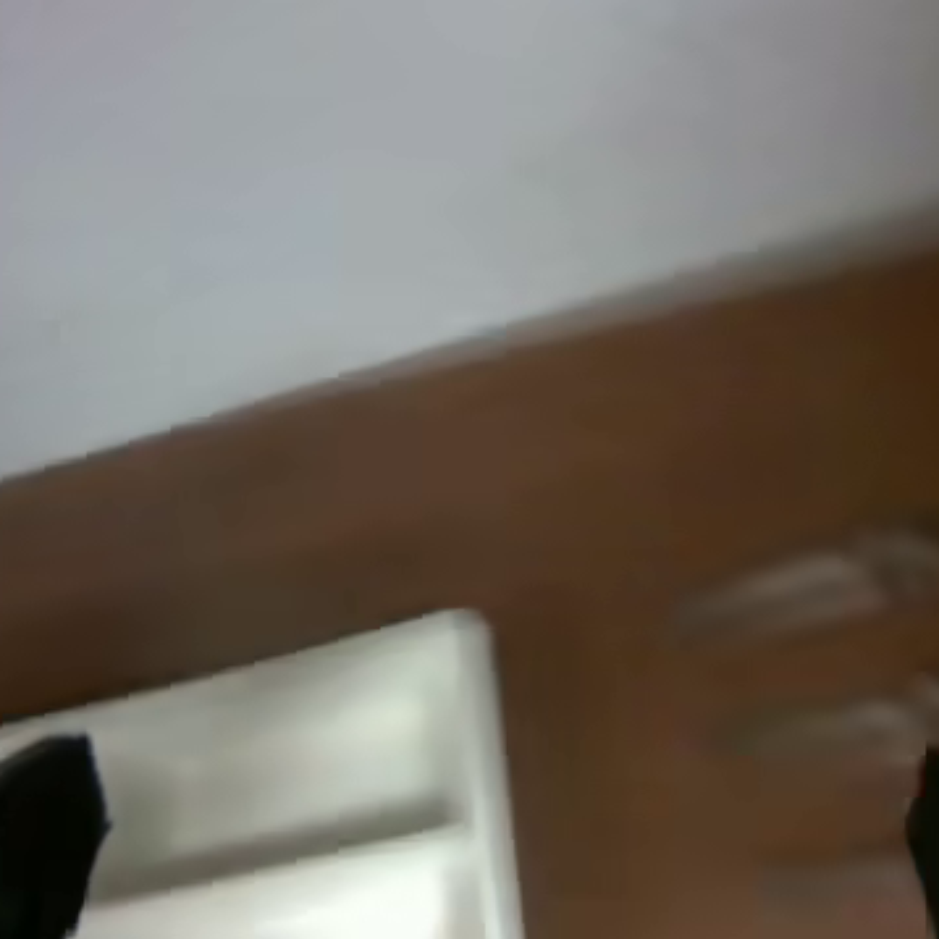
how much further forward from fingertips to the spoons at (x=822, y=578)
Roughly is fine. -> 0.36 m
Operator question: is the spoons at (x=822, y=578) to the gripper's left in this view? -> no
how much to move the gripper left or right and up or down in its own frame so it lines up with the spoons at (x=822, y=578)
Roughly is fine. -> right by 0.19 m, down by 0.19 m
